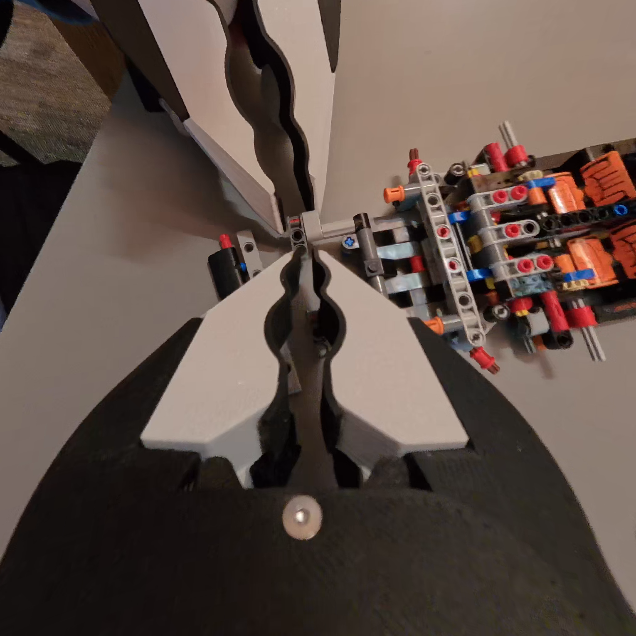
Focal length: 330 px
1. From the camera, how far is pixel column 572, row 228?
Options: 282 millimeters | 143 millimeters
143 millimeters
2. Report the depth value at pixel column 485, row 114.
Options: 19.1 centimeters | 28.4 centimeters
19.1 centimeters
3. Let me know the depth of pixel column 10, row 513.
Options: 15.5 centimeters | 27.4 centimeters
15.5 centimeters
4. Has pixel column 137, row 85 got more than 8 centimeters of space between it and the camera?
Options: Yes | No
Yes
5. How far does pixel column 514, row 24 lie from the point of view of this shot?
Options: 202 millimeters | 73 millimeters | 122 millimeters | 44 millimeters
202 millimeters
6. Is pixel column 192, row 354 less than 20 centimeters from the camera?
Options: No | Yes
Yes
